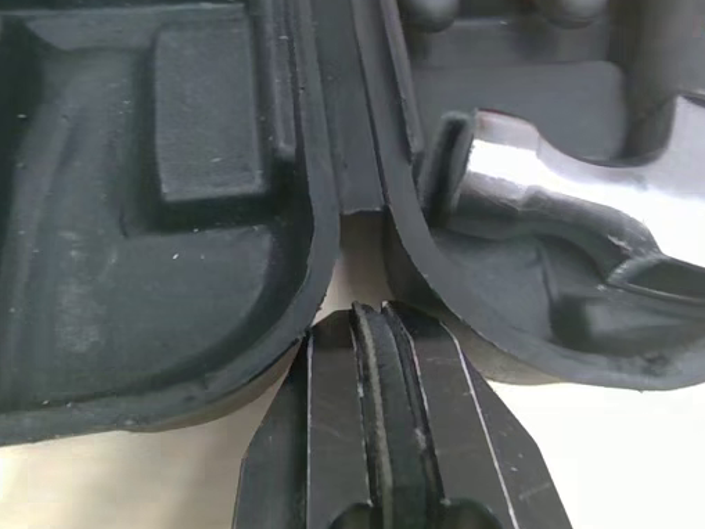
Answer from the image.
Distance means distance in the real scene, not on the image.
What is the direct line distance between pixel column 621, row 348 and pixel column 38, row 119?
about 12.0 centimeters
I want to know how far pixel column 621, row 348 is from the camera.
about 9.0 centimeters
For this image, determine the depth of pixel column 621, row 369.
about 7.7 centimeters
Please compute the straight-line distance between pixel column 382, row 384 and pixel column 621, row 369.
about 3.4 centimeters
